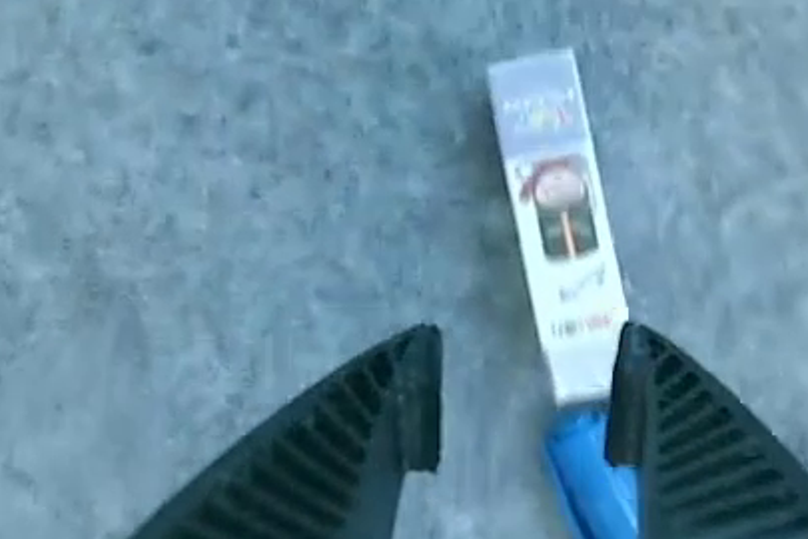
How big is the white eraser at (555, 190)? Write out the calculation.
Real size ~ 6.2 cm
Opposite edges: (529, 57), (597, 400)
Apparent size = sqrt((597 - 529)**2 + (400 - 57)**2) = 350 px
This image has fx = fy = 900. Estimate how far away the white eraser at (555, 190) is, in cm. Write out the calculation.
Distance = focal length * real size / apparent size = 900 * 6.2 / 350 = 15.9 cm
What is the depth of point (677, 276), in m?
0.17
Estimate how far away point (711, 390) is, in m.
0.11
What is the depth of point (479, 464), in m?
0.17
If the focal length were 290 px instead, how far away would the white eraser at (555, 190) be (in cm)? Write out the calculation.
Distance = focal length * real size / apparent size = 290 * 6.2 / 350 = 5.1 cm
